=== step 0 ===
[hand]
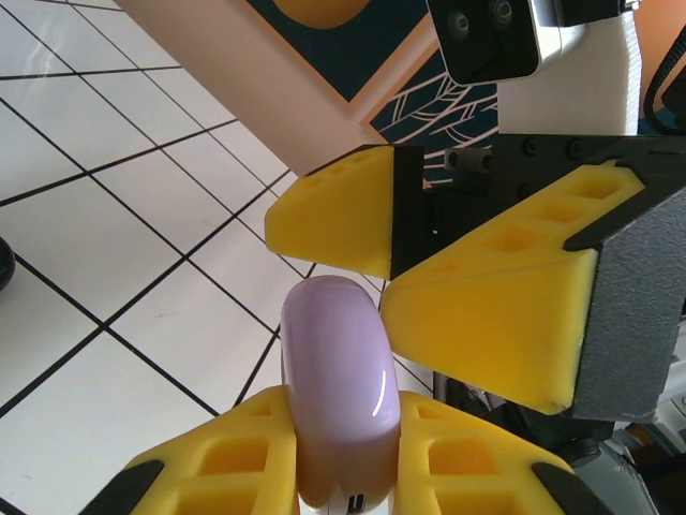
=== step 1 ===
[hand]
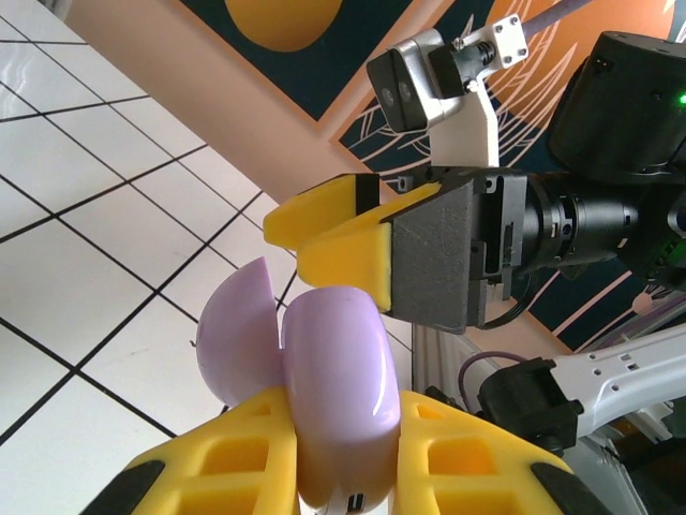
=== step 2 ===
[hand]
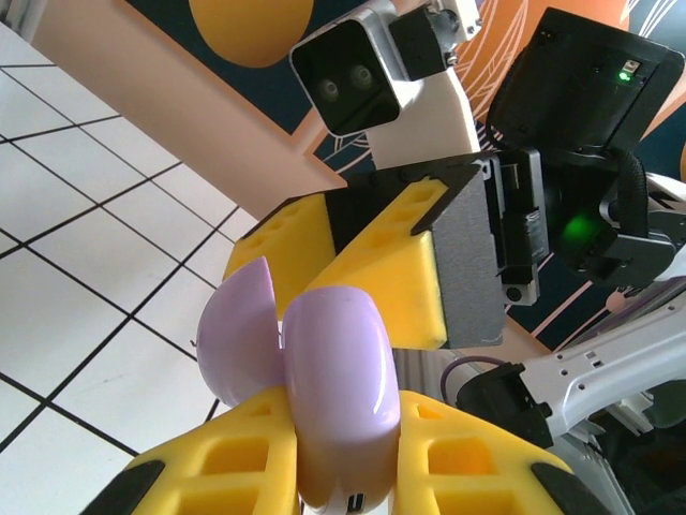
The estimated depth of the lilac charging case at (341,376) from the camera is 71 mm.
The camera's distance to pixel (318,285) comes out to 116 mm.
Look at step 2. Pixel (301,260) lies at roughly 169 mm from the camera.
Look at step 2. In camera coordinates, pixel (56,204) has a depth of 392 mm.
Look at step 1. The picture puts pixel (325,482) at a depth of 71 mm.
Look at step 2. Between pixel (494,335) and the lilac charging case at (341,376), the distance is 84 mm.
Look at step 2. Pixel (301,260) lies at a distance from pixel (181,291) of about 290 mm.
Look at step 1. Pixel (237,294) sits 87 mm from the camera.
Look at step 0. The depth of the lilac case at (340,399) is 70 mm.
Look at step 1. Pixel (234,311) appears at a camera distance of 85 mm.
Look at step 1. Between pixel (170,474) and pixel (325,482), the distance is 25 mm.
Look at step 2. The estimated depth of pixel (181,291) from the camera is 420 mm.
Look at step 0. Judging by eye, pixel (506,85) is 149 mm from the camera.
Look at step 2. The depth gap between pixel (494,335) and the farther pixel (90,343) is 179 mm.
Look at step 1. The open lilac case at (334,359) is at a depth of 73 mm.
